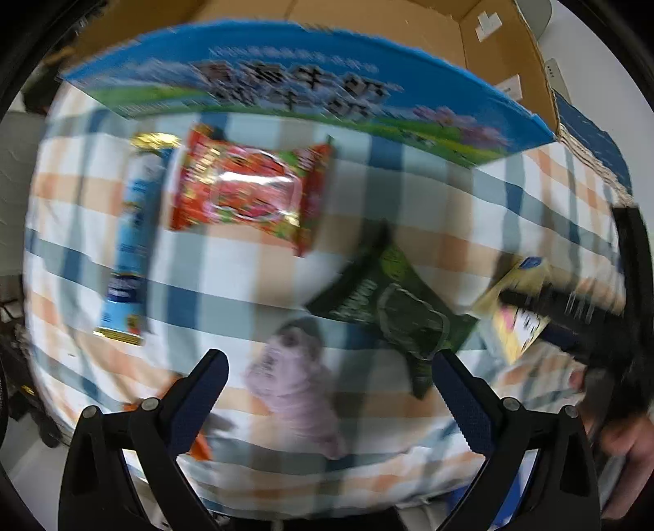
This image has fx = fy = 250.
Find a purple soft cloth. Give the pixel, then the depth in millimeters.
[294, 380], 180 mm
red snack bag visible?
Yes
Find a blue tube and give the pixel.
[131, 237]
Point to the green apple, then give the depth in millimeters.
Green apple not visible
Point to the green packet.
[393, 306]
